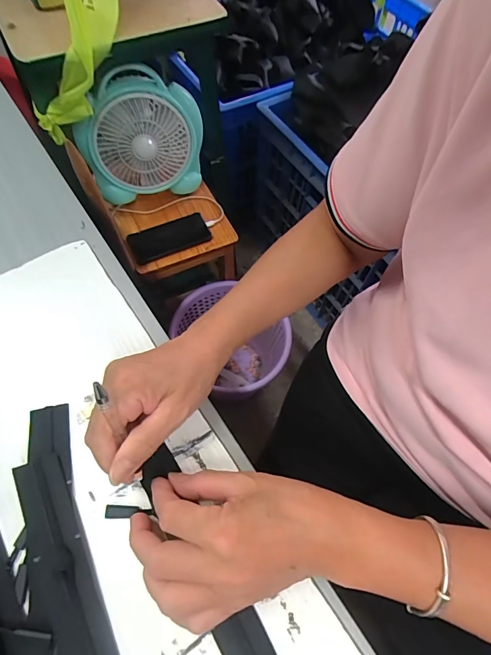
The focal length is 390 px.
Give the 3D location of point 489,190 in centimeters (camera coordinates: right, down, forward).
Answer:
(12.6, -7.1, 20.0)

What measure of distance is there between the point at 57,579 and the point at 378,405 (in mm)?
312

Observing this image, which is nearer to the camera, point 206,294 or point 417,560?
point 417,560

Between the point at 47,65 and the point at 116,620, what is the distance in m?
0.686

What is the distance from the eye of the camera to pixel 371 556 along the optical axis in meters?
0.249

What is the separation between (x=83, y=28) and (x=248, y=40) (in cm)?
73.8

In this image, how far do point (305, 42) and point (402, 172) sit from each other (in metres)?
1.257

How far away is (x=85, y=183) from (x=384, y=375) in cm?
48.6

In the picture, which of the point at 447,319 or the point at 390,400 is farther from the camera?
the point at 390,400

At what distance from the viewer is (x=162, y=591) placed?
0.240 metres

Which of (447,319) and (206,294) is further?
(206,294)

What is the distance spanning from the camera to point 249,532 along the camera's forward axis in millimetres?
232

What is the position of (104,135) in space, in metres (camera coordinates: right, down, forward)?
(-0.261, -0.356, 0.714)

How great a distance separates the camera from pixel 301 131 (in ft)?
2.931

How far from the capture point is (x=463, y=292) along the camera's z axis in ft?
0.781

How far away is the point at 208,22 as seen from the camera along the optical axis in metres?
0.626

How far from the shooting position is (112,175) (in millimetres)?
783

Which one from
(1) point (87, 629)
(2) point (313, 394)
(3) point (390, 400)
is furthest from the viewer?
(2) point (313, 394)

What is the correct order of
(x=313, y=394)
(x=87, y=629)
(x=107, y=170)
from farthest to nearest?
(x=107, y=170) → (x=313, y=394) → (x=87, y=629)

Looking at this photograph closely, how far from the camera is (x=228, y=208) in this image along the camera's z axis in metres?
1.195

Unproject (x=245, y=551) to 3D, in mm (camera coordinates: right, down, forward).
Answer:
(0, 133, 230)

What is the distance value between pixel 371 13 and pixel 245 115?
77.7cm

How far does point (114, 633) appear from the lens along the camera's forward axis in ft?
0.838
